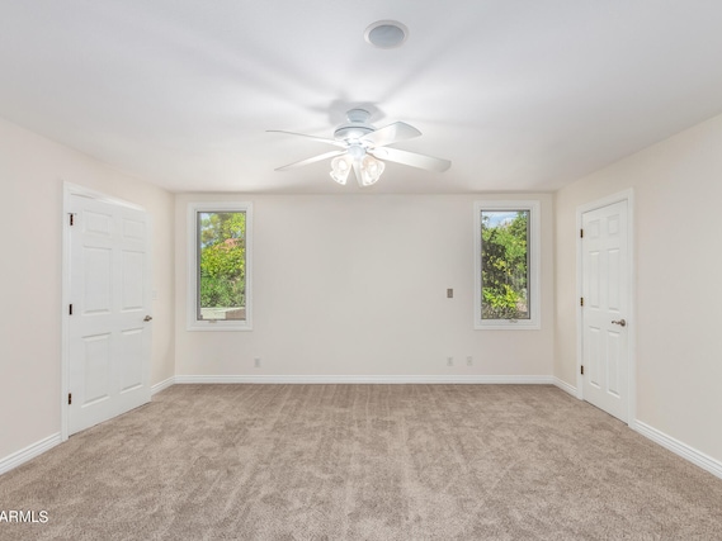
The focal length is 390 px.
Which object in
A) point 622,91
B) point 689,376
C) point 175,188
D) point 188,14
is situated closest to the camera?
point 188,14

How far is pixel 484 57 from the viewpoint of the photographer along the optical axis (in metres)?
1.91

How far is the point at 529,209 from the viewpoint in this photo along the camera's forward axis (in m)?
5.02

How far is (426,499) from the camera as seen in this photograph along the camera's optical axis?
2.31 m

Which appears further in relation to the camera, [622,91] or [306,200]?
[306,200]

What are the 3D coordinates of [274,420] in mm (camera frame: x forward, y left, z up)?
(3666, 816, -1419)

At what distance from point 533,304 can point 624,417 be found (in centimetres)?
174

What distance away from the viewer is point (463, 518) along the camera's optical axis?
6.98 ft

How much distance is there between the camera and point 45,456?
2919 millimetres

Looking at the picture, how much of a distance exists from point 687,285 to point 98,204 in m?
4.99

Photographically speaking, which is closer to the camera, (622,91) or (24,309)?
(622,91)

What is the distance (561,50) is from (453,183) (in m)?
2.60

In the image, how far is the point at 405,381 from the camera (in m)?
4.95

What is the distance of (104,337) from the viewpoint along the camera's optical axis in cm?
368

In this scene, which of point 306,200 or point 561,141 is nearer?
point 561,141

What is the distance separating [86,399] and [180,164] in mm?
2309

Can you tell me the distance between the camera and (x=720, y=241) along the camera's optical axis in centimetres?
259

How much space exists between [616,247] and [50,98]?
463cm

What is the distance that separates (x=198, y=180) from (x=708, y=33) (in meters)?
4.29

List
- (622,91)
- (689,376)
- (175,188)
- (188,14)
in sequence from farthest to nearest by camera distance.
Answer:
(175,188)
(689,376)
(622,91)
(188,14)

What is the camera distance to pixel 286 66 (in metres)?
2.01

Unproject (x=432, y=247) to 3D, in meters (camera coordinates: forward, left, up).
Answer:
(5.03, -0.93, 0.30)

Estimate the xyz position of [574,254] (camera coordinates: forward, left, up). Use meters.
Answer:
(4.43, -2.47, 0.19)
